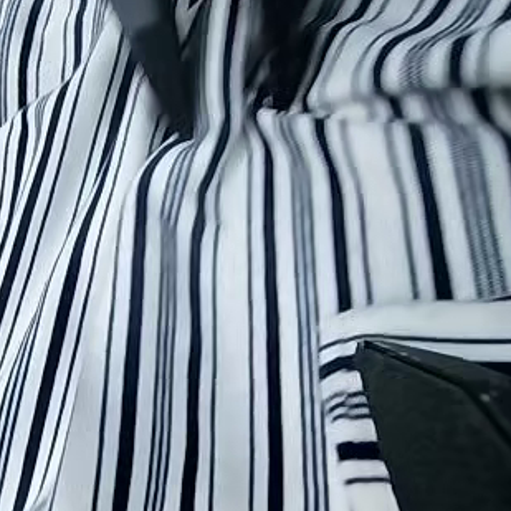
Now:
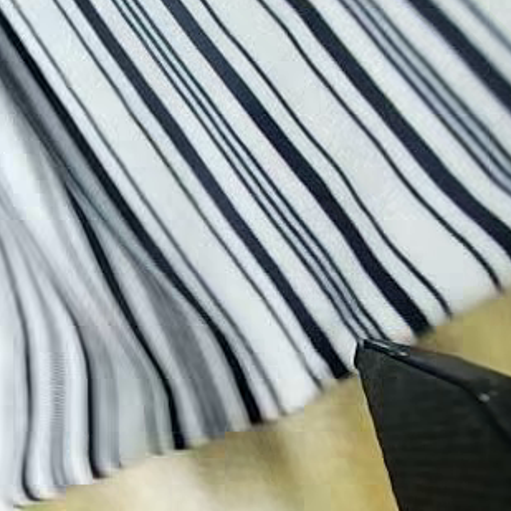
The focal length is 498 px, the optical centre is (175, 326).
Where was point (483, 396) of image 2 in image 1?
on the gripper
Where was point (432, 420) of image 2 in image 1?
on the gripper
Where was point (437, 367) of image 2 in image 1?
on the gripper
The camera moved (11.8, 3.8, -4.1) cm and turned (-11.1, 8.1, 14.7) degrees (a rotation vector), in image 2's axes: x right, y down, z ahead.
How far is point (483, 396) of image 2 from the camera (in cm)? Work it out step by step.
Match in image 1: it moves with the camera, so can't triangulate
Depth by eye ≈ 6.3 cm
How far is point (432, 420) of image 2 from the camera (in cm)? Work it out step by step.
Match in image 1: it moves with the camera, so can't triangulate
Depth by eye ≈ 7.2 cm
